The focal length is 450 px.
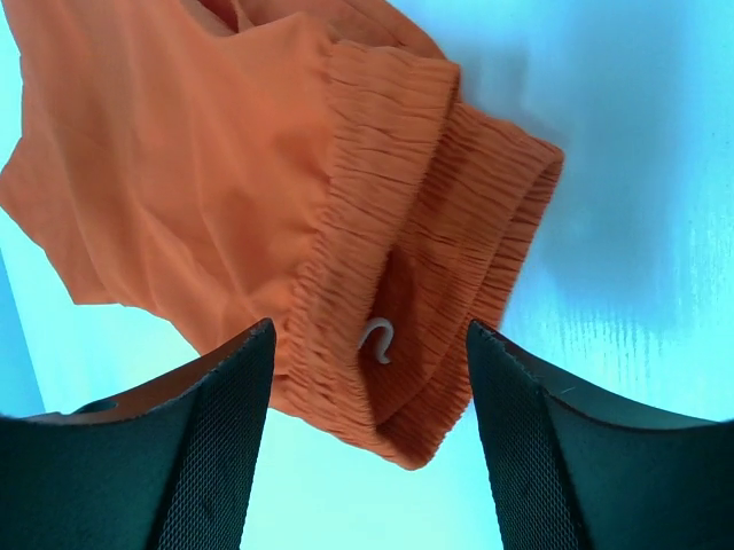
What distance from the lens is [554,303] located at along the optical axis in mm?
201

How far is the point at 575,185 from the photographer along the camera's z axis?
0.607 feet

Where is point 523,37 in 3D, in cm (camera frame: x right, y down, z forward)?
(6.2, -10.1, 18.5)

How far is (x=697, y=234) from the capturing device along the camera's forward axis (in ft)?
0.538

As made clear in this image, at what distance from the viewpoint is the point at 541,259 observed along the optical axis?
7.86 inches

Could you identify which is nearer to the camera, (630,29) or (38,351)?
(630,29)

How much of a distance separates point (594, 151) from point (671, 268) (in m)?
0.054

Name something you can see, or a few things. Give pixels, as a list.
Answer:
- gathered elastic waistband [401, 298]

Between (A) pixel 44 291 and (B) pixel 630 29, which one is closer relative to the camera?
(B) pixel 630 29

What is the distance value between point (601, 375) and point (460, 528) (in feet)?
0.467

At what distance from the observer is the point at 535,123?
0.620ft

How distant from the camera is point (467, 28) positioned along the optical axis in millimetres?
198

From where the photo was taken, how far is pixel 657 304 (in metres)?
0.177

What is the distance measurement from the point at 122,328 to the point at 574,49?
18.78 inches

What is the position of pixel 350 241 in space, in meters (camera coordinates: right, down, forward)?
(-0.010, -0.016, 0.182)

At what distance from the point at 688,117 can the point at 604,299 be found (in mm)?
75

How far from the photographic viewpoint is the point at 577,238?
0.189 m

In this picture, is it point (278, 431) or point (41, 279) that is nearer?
point (278, 431)
